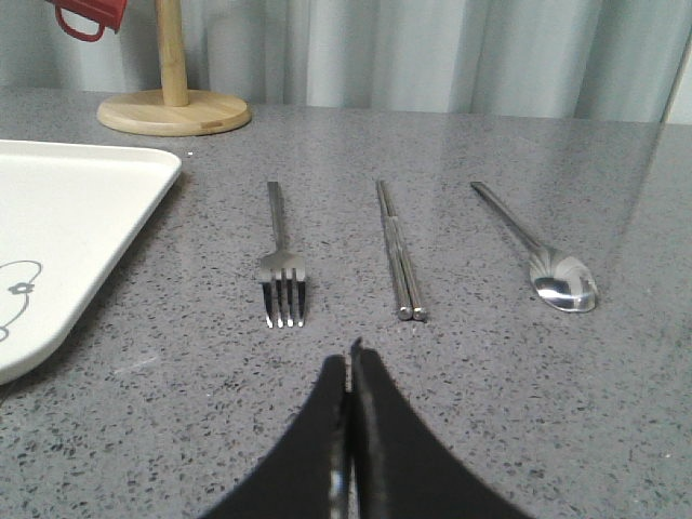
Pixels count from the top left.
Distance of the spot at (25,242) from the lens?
About 306 mm.
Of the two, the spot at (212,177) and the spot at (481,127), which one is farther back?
The spot at (481,127).
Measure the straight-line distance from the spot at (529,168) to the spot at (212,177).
About 279 mm.
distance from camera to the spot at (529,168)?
About 484 mm.
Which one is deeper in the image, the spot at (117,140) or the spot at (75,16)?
The spot at (75,16).
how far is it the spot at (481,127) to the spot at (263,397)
About 469 mm.
